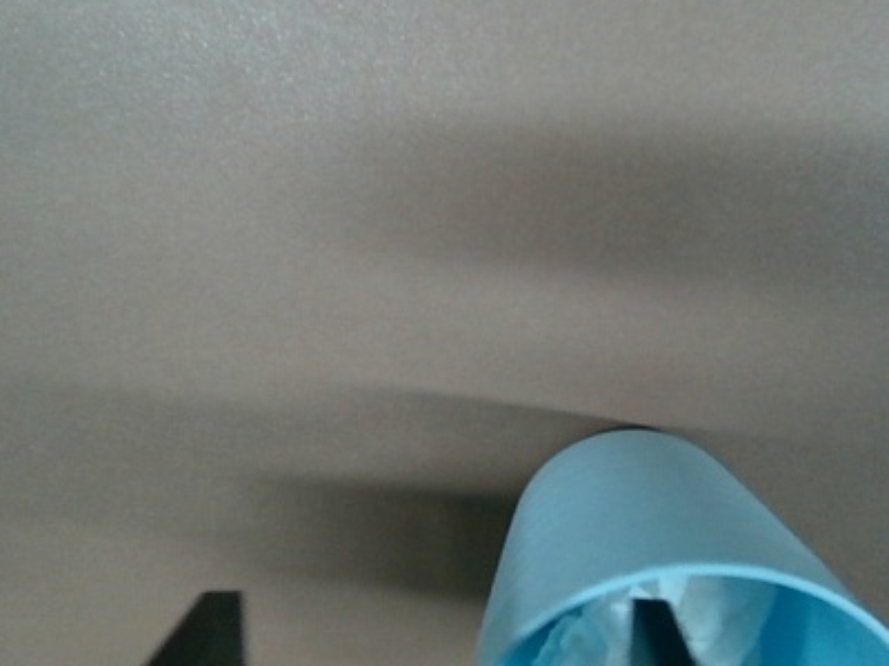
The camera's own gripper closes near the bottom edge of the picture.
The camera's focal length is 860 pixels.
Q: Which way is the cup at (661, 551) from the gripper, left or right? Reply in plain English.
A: Relative to the gripper, the cup at (661, 551) is on the right.
